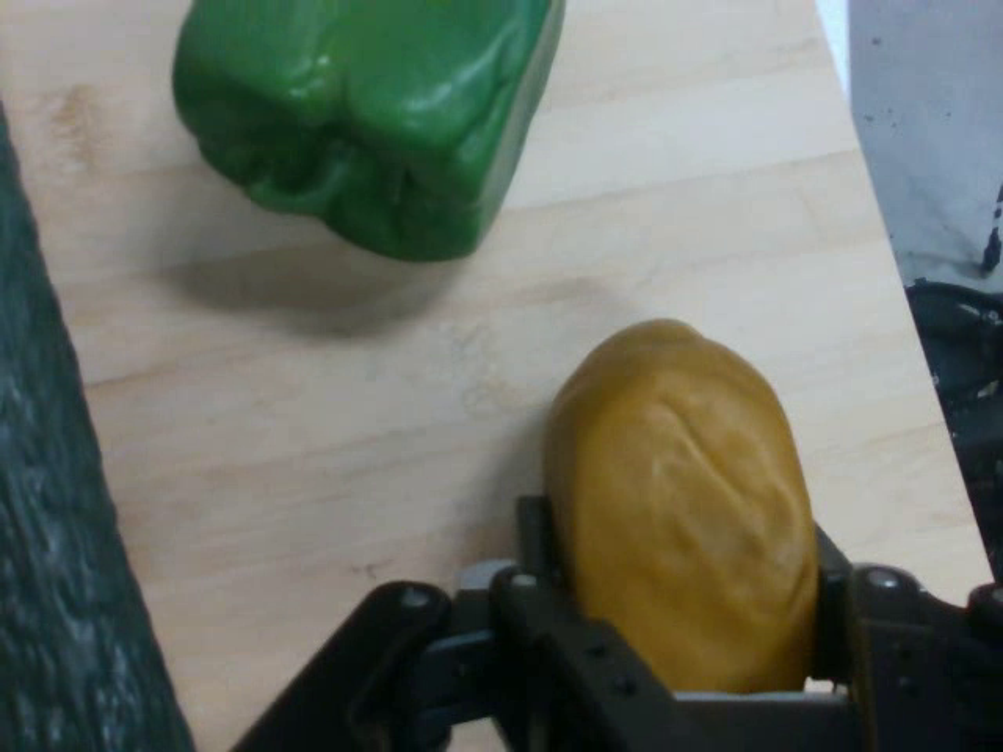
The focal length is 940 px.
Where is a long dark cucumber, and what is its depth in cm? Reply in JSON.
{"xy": [47, 549], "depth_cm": 17.1}
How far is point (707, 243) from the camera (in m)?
0.231
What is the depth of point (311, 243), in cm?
21.9
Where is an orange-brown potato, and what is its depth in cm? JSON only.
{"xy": [682, 470], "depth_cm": 14.7}
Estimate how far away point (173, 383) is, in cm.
21.0
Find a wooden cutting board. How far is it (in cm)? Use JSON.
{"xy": [314, 425], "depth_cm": 21.2}
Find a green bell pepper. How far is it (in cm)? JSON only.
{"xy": [369, 110], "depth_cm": 16.4}
